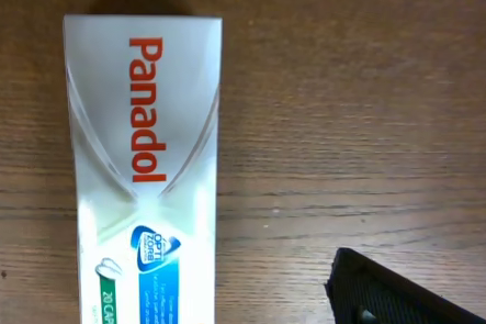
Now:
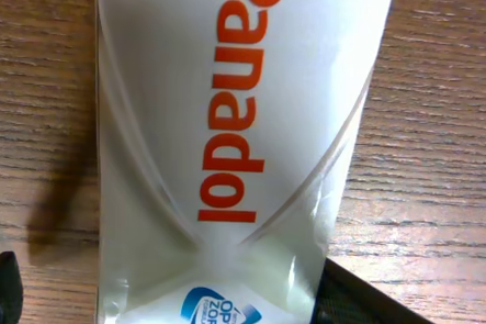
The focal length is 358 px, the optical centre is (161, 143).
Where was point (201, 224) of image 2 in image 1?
[135, 184]
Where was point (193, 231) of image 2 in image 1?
[131, 189]
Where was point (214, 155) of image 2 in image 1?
[137, 142]
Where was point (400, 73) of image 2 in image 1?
[258, 94]
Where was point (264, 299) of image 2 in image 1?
[181, 231]
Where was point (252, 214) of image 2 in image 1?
[164, 176]
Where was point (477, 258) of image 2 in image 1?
[334, 216]
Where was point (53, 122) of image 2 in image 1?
[42, 135]
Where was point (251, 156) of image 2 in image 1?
[158, 141]
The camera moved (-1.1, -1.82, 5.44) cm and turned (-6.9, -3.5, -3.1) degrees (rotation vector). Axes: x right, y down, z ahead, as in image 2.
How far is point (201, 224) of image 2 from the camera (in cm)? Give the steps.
Match in image 1: (135, 184)
Lens distortion: small
Corrected for the turn = (135, 184) rotated by (6.9, 3.5, 3.1) degrees = (156, 140)
Parallax in y = 140 - 224 = -84 px
Pixels from centre = 140 - 143 = -3 px
Depth = (focal length · move down - pixels from centre · move ahead) / parallax = (358 · (-1.82) - (-3) · 5.44) / (-84) = (-651.56 - (-16.32)) / (-84) = -635.24 / (-84) = 7.6 cm
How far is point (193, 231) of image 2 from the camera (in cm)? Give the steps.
Match in image 1: (131, 189)
Lens distortion: small
Corrected for the turn = (131, 189) rotated by (6.9, 3.5, 3.1) degrees = (152, 144)
Parallax in y = 144 - 231 = -87 px
Pixels from centre = 144 - 143 = 1 px
Depth = (focal length · move down - pixels from centre · move ahead) / parallax = (358 · (-1.82) - 1 · 5.44) / (-87) = (-651.56 - 5.44) / (-87) = -657 / (-87) = 7.6 cm
